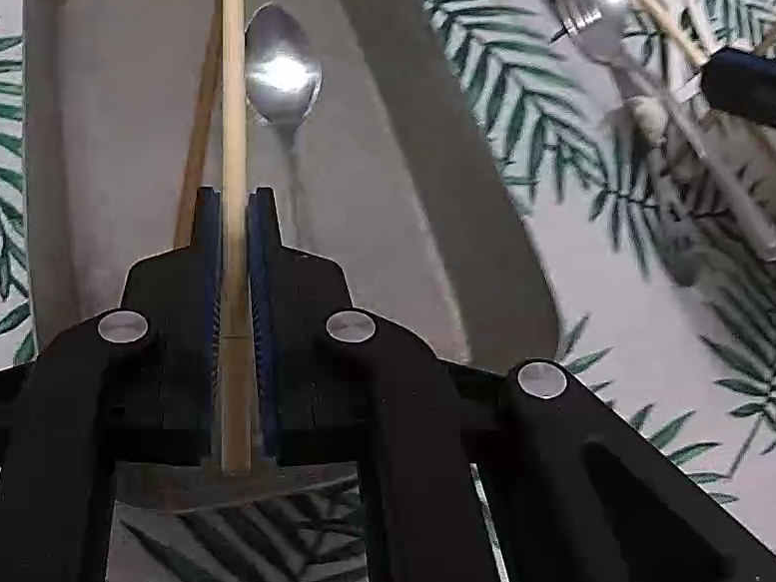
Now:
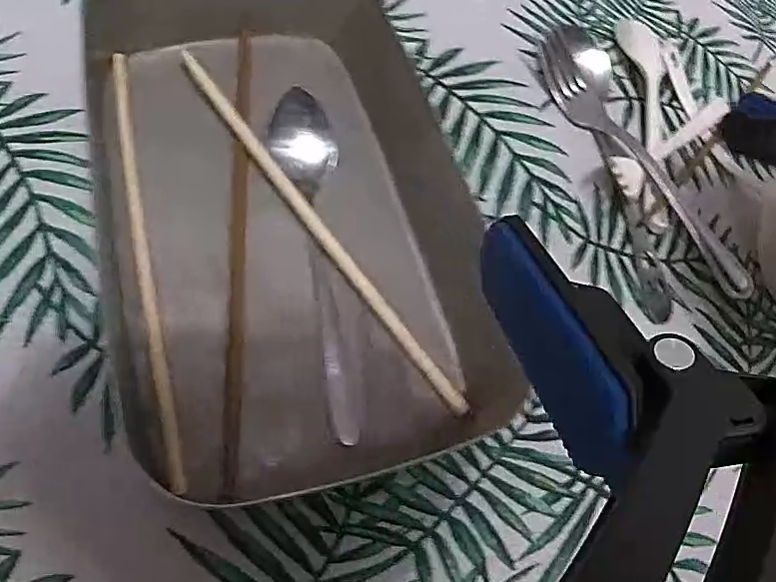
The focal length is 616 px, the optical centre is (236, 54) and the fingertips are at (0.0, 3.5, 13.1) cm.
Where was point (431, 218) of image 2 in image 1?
[430, 156]
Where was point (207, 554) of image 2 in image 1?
[168, 553]
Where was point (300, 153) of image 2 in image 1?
[276, 79]
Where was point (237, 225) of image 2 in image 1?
[202, 160]
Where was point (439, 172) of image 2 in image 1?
[441, 101]
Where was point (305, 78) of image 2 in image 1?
out of view
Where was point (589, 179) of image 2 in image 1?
[608, 120]
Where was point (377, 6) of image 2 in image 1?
out of view
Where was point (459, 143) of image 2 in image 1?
[463, 74]
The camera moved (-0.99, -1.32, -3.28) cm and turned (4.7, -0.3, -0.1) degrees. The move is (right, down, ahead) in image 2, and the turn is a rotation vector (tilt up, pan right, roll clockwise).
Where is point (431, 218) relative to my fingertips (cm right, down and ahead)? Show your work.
Match in image 1: (430, 156)
Lens distortion: too large to triangulate
Estimated depth ≈ 22.3 cm
Right of the camera ≈ 7.5 cm
Down from the camera ≈ 6.3 cm
Offset = (right, down, depth) - fingertips = (7.5, 6.3, 22.3) - (0.0, 3.5, 13.1) = (7.5, 2.8, 9.2) cm
Is that point where the fingertips would close? no
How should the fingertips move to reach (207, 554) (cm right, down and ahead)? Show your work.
Match in image 1: (168, 553)
Lens distortion: too large to triangulate
Estimated depth ≈ 15.1 cm
Right of the camera ≈ -0.9 cm
Down from the camera ≈ 16.3 cm
Offset = (right, down, depth) - fingertips = (-0.9, 16.3, 15.1) - (0.0, 3.5, 13.1) = (-0.9, 12.8, 2.0) cm
Is that point where the fingertips would close? no
